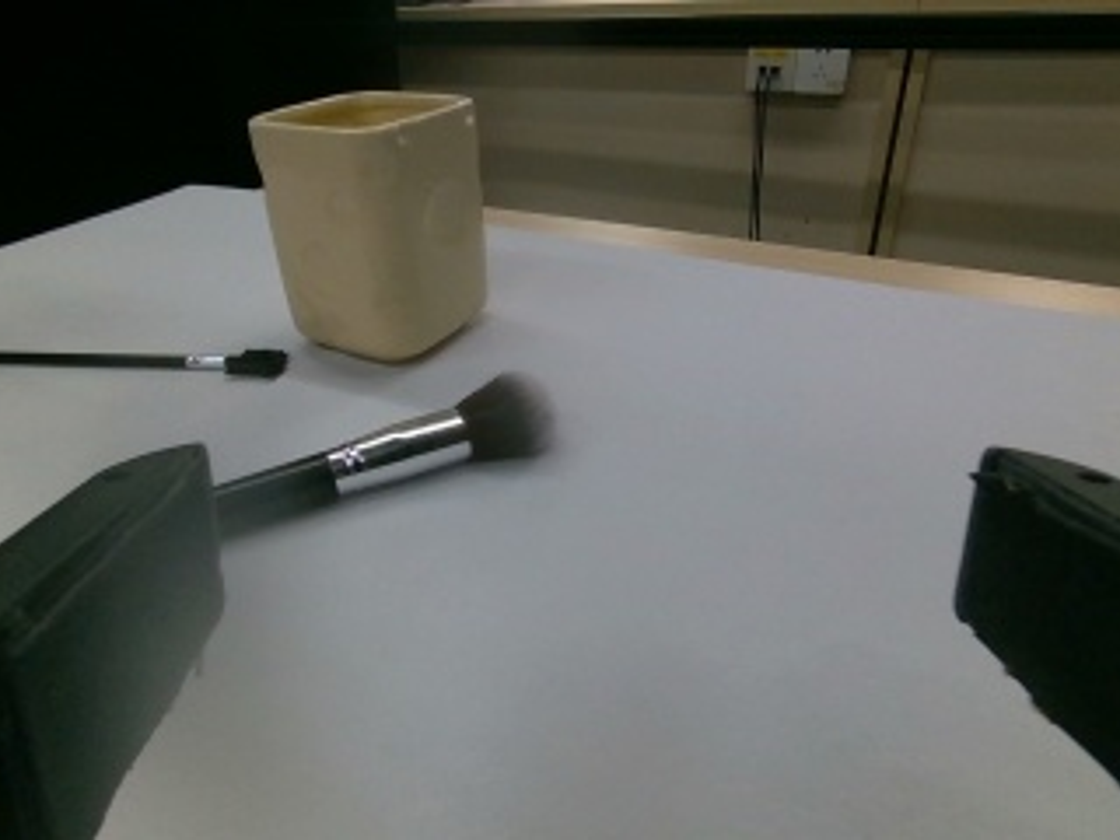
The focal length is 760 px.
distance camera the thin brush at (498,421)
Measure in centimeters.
Roughly 28.3 cm.
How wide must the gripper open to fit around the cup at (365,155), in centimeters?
Roughly 9.7 cm.
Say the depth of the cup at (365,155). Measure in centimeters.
Roughly 30.5 cm.
